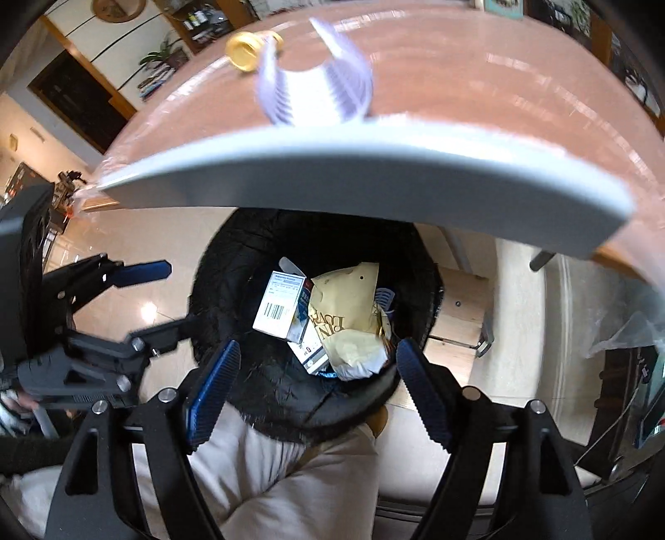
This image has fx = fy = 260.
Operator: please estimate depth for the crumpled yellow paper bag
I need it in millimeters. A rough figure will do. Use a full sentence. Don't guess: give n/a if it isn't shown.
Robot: The z-distance from the camera to the crumpled yellow paper bag is 265 millimeters.
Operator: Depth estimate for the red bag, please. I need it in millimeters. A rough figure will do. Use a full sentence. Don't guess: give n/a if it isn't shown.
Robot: n/a
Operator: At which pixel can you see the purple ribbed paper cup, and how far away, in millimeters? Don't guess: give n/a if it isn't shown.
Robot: (316, 79), 110 millimeters
